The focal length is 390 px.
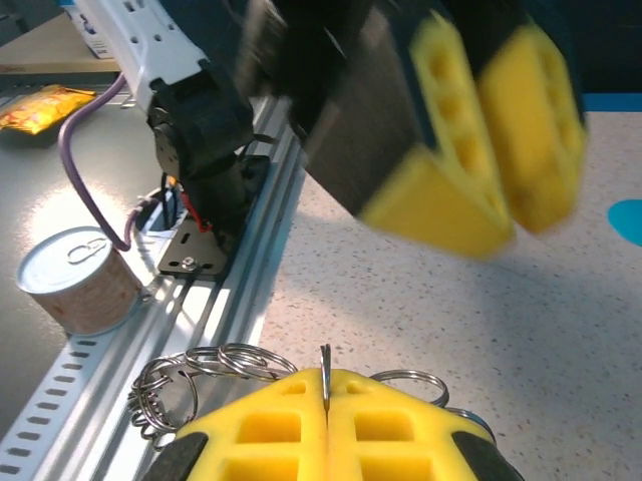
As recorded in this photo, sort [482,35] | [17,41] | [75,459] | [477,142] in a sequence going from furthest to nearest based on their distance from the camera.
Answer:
1. [17,41]
2. [75,459]
3. [482,35]
4. [477,142]

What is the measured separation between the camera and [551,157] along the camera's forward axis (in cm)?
12.1

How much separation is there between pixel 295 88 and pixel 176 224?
1.129 feet

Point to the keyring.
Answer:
(323, 370)

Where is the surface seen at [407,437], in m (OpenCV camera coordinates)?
(0.015, 0.035, 0.070)

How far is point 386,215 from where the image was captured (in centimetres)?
10.9

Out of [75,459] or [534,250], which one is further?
[534,250]

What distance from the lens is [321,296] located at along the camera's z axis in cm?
35.6

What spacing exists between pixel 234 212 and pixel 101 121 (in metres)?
0.376

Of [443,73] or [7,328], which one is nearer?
[443,73]

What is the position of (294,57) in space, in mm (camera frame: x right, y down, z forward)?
(-9, -58, 122)

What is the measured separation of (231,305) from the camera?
1.179ft

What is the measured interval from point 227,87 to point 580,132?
291 mm

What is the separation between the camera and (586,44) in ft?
1.817

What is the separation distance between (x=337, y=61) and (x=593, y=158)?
477 mm

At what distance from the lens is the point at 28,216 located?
1.542ft

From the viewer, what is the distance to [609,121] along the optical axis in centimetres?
52.2

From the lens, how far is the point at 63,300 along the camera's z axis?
0.303 m
